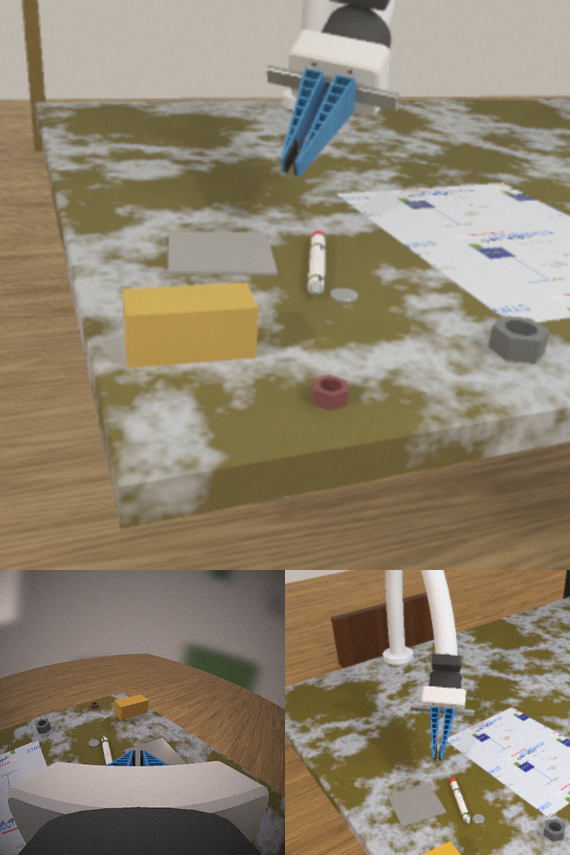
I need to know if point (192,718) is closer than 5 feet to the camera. no
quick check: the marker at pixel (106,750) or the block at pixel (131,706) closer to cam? marker
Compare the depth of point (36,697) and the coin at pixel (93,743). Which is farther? point (36,697)
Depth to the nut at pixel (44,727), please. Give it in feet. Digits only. 0.8
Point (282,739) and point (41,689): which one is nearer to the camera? point (282,739)
